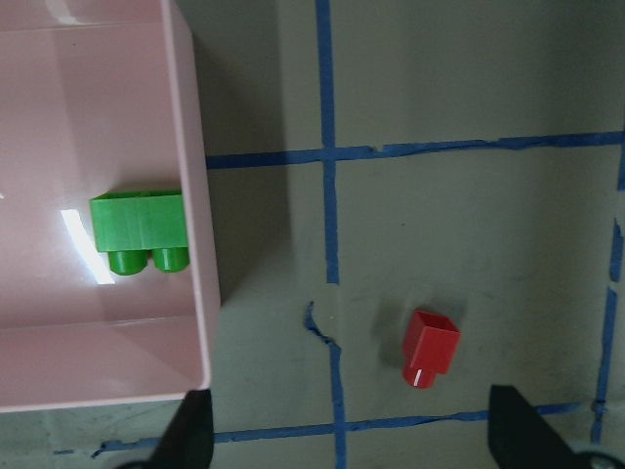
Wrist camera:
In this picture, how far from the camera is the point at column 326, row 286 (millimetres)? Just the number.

370

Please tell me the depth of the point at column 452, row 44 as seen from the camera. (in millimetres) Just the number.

330

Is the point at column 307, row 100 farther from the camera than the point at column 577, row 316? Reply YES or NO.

NO

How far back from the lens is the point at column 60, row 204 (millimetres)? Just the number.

341

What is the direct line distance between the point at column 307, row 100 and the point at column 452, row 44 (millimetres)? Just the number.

113

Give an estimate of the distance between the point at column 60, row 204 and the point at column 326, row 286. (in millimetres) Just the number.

213

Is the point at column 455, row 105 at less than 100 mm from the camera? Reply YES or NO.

NO

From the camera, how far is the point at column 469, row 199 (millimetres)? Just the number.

359

